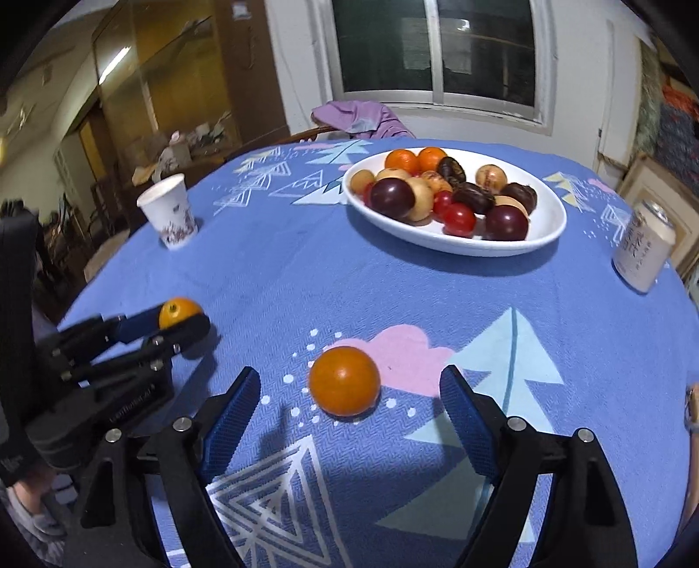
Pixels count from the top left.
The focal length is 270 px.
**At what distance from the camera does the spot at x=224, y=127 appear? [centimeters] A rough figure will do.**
100 cm.

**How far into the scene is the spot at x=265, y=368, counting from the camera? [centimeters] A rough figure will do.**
17 cm.

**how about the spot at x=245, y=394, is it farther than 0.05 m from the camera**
Yep.

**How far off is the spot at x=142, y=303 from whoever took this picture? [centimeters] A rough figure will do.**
23 cm.

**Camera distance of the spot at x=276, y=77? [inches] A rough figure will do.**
40 in.

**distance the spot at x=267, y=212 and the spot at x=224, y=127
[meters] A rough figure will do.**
1.09 m.

